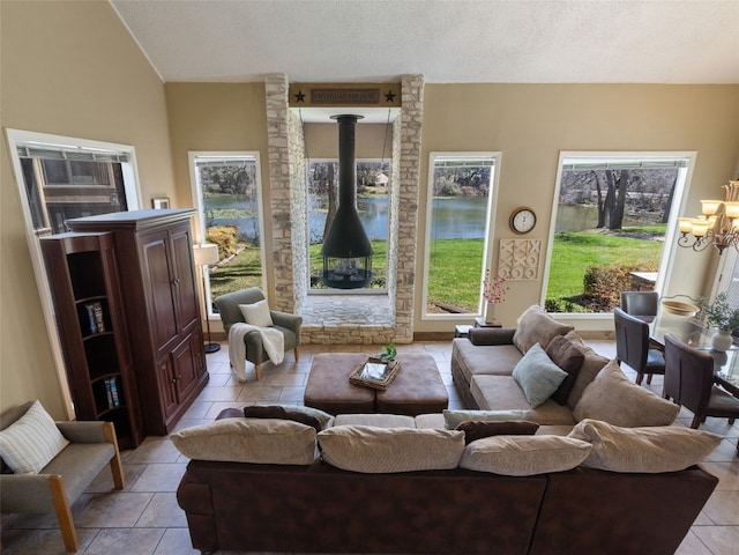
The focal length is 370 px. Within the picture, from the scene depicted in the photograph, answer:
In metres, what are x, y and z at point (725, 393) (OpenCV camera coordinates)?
(3.26, 1.06, 3.41)

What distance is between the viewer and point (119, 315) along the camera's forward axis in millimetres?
3135

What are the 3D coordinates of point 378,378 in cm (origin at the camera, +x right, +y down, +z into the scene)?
(8, 97, 357)

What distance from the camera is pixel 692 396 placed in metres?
3.20

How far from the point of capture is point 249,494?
86.0 inches

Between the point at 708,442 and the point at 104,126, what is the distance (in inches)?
214

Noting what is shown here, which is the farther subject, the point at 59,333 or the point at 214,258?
the point at 214,258

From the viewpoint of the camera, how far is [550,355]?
347 centimetres

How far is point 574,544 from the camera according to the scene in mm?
2252

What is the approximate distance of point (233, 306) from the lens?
478cm

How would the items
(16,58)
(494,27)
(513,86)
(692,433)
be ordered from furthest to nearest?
(513,86), (494,27), (16,58), (692,433)

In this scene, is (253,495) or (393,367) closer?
(253,495)

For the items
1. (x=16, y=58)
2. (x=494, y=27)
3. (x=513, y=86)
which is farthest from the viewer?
(x=513, y=86)

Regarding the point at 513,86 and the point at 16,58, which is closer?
the point at 16,58

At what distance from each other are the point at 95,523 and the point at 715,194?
7912 mm

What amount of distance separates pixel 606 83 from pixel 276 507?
6022 millimetres

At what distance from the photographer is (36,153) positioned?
117 inches

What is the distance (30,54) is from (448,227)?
15.5 ft

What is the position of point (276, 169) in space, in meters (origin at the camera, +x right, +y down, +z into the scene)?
(-1.25, -1.45, 5.00)

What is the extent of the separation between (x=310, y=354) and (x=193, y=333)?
165cm

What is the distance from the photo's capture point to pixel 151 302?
3275mm

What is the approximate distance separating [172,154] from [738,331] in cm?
676

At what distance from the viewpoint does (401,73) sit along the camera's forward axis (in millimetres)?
4734
